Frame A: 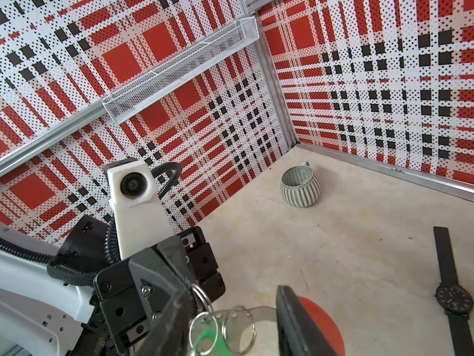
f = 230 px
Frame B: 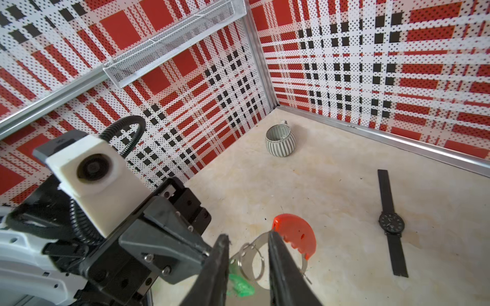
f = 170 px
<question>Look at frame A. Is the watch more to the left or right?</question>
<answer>Right</answer>
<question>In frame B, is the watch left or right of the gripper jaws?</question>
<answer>Right</answer>
